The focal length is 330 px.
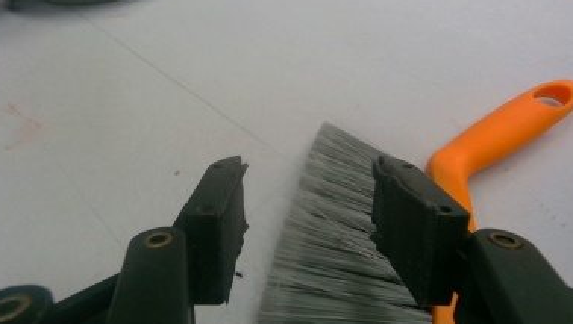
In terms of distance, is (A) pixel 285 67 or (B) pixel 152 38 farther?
(B) pixel 152 38

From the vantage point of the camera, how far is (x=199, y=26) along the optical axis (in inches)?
11.06

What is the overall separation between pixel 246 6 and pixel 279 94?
4.96 inches

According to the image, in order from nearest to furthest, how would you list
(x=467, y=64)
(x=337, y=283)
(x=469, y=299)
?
(x=469, y=299) < (x=337, y=283) < (x=467, y=64)

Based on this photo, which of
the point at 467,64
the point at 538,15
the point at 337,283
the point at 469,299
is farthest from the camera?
the point at 538,15

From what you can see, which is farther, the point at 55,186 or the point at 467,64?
the point at 467,64

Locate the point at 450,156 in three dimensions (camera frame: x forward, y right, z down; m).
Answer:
(0.175, 0.086, -0.003)

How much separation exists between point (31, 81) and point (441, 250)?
0.295 m

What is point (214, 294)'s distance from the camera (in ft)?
0.245

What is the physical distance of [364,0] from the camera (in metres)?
0.296

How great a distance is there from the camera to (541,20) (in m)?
0.266

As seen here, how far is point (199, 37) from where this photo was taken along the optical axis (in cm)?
27.1

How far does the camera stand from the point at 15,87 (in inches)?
9.39

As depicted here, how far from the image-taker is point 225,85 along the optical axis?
0.230m

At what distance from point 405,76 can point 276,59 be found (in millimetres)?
93

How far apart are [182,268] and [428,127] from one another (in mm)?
178

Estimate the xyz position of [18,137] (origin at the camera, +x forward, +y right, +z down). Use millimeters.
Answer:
(207, -172, -16)

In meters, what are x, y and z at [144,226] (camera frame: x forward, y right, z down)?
(0.164, -0.072, 0.033)

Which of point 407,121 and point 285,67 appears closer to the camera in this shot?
point 407,121

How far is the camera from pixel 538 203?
6.47 inches

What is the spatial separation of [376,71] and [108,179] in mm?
186

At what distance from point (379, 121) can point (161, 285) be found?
0.571 ft

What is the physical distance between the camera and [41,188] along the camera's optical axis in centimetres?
18.1
